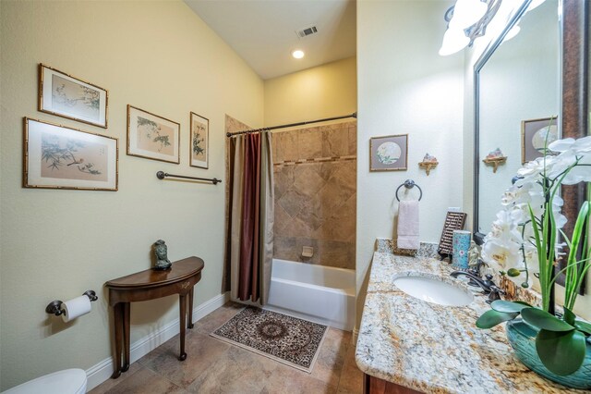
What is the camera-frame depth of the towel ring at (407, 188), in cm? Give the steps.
Edges: (395, 191), (422, 191)
Real size parallel to the image plane ~ 20.9 cm
Size in pixels = 422 - 395 = 27 px
Focal length ~ 200 px
Distance from the camera = focal length * real size / size in pixels = 200 * 20.9 / 27 = 154.8 cm
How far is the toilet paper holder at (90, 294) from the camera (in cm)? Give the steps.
Edges: (45, 312), (98, 296)
Real size parallel to the image plane ~ 29.8 cm
Size in pixels = sqrt((98 - 45)**2 + (312 - 296)**2) = 55 px
Distance from the camera = focal length * real size / size in pixels = 200 * 29.8 / 55 = 108.4 cm
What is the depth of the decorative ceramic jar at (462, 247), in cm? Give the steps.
Edges: (463, 230), (459, 270)
Real size parallel to the image plane ~ 24.2 cm
Size in pixels = sqrt((463 - 459)**2 + (270 - 230)**2) = 40 px
Distance from the camera = focal length * real size / size in pixels = 200 * 24.2 / 40 = 121.0 cm
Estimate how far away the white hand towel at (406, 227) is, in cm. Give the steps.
Edges: (408, 200), (408, 249)
Real size parallel to the image plane ~ 36.1 cm
Size in pixels = 249 - 200 = 49 px
Distance from the camera = focal length * real size / size in pixels = 200 * 36.1 / 49 = 147.3 cm
